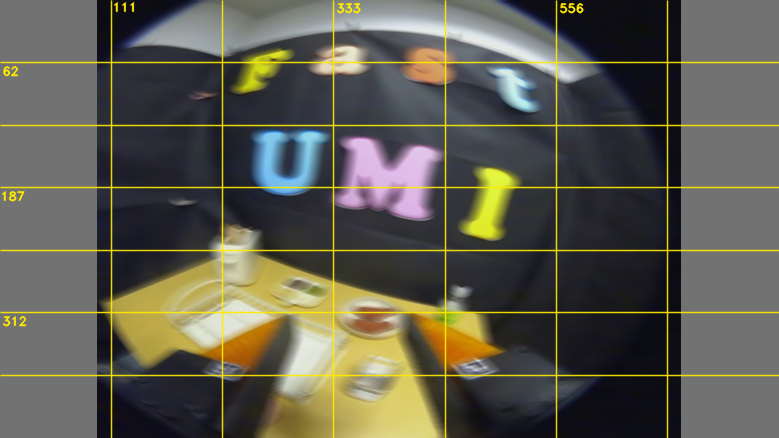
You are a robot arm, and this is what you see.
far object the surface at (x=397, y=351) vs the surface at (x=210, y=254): the surface at (x=210, y=254)
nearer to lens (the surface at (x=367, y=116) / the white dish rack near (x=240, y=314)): the white dish rack near (x=240, y=314)
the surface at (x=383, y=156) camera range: 76.8 cm
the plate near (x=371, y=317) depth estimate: 59.4 cm
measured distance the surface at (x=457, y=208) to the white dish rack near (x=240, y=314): 82.8 cm
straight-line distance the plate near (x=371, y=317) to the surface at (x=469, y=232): 49.9 cm
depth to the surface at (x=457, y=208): 78.8 cm
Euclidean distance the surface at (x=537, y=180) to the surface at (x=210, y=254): 163.7 cm
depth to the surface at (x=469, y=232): 80.3 cm
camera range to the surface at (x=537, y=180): 73.6 cm
